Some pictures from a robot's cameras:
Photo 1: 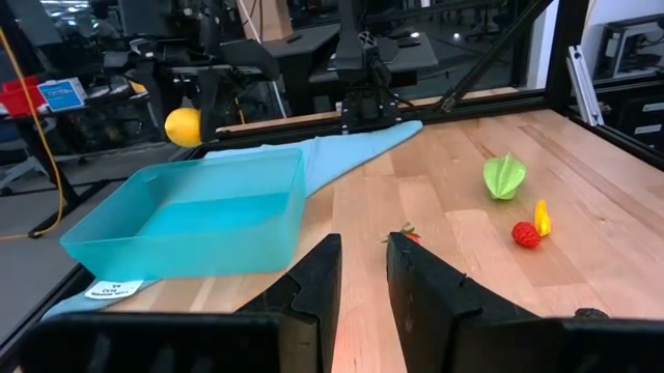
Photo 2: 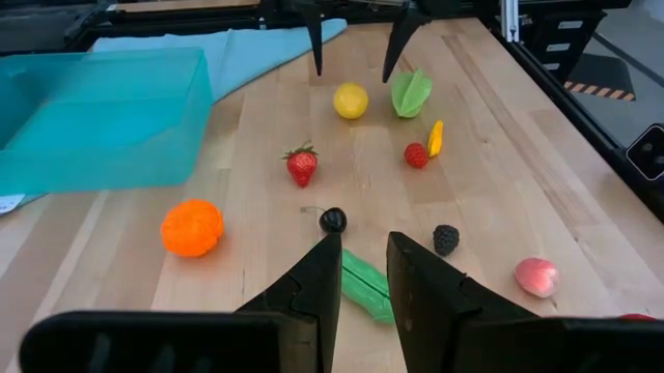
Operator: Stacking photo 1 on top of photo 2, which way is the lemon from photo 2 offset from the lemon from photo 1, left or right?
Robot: Right
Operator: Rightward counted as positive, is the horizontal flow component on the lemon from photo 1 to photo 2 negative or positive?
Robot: Positive
